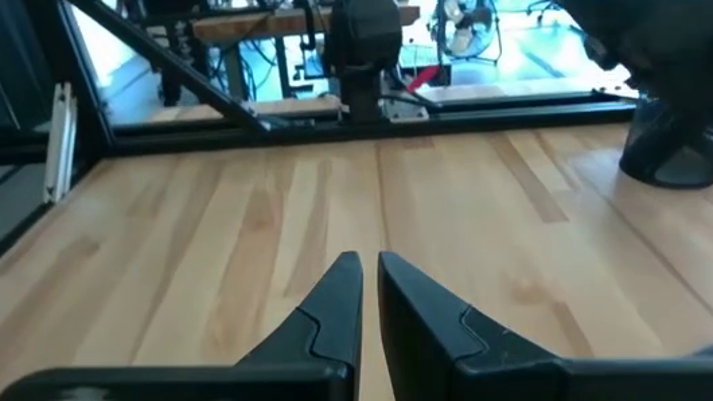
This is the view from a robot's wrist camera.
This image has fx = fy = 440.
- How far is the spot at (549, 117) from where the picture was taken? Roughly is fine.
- Maybe 0.58 metres.
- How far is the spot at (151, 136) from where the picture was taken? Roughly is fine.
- Maybe 0.60 metres.
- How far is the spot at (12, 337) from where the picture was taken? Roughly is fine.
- Maybe 0.32 metres.
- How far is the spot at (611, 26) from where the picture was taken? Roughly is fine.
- Maybe 0.28 metres.
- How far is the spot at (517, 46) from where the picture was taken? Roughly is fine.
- Maybe 3.64 metres.
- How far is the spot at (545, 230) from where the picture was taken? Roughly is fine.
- Maybe 0.40 metres.
